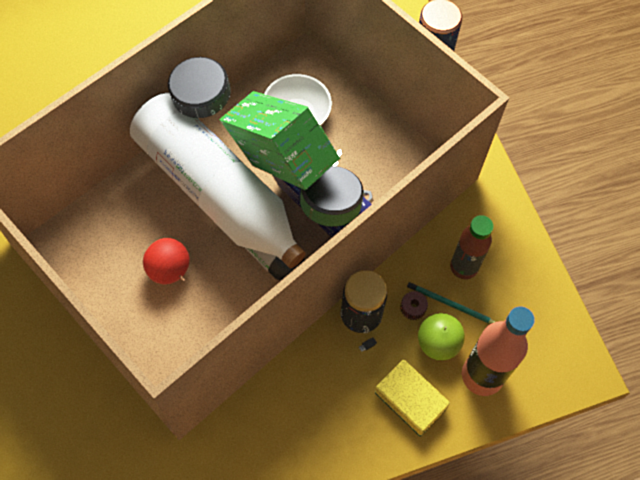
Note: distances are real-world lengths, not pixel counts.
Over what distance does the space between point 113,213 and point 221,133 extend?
213mm

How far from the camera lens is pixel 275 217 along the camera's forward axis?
1147 mm

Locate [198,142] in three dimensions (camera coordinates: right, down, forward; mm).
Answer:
(-169, -135, 1180)

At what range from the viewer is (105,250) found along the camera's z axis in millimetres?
1262

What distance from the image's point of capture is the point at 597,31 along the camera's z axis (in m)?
2.341

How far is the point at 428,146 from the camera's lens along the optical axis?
1.352 meters

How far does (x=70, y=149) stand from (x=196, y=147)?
0.598ft

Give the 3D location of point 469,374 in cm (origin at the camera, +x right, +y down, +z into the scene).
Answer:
(20.3, 18.2, 115.2)

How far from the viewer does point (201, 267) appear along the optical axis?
125.4 centimetres

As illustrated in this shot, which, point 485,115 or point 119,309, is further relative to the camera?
point 119,309

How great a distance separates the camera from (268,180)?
1319 mm

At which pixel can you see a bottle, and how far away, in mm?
[215,179], 1157 mm

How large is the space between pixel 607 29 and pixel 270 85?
4.472 ft

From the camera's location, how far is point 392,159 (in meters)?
1.340

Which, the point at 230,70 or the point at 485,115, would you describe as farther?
the point at 230,70

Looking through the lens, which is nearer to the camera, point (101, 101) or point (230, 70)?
point (101, 101)

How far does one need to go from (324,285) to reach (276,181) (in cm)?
23.0

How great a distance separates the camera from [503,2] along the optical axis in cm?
237.8
